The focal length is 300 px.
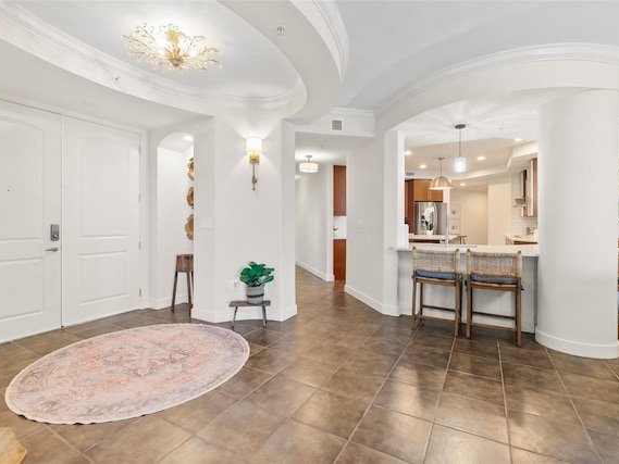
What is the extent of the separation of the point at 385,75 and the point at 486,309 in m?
2.90

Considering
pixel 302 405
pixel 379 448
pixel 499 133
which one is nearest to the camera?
pixel 379 448

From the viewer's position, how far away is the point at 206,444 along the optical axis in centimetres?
171

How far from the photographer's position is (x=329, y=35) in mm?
2262

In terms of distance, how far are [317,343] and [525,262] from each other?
2.50m

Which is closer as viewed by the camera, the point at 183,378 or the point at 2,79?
the point at 183,378

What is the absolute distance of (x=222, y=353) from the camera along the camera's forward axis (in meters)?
2.85

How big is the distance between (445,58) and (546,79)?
92 centimetres

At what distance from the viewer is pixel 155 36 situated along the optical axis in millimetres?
2505

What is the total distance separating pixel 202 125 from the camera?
386 centimetres

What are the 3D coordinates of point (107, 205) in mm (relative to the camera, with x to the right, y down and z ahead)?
(-2618, -338, 4017)

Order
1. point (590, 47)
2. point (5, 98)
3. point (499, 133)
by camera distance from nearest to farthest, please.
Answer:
point (590, 47) → point (5, 98) → point (499, 133)

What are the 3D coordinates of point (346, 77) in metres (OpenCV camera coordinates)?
(0.40, -1.65, 3.20)

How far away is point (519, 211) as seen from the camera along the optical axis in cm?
709

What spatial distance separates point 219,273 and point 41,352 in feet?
5.74

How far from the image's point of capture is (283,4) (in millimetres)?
1798

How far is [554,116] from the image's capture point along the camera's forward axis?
289 cm

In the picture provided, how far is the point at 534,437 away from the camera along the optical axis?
5.53ft

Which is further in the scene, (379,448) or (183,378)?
(183,378)

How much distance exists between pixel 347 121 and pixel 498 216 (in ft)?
19.2

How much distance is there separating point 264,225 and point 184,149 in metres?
1.90

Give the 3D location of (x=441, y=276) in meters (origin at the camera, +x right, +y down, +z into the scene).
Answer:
(1.51, 0.51, 3.38)
